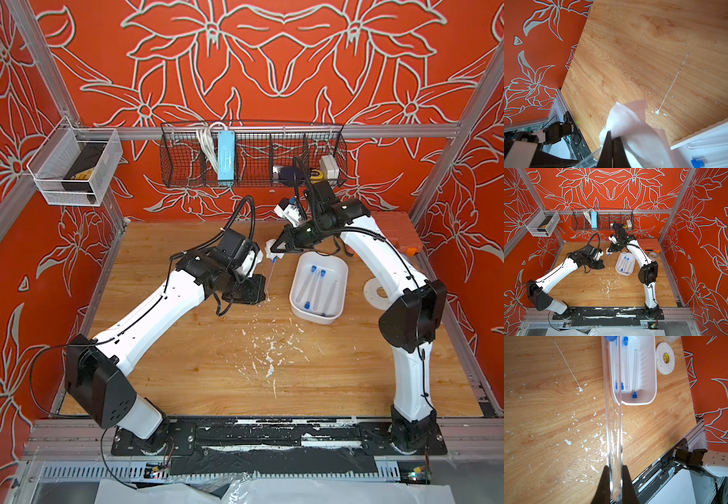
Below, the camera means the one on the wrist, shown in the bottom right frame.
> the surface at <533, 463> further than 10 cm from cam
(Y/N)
Y.
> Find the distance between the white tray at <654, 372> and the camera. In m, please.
I'd estimate 0.300 m.
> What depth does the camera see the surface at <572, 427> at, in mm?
Looks like 262 mm.
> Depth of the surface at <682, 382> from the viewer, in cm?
47.0 cm.
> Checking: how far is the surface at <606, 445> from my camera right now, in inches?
Roughly 12.1 in from the viewpoint.
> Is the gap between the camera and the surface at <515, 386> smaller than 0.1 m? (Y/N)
N.
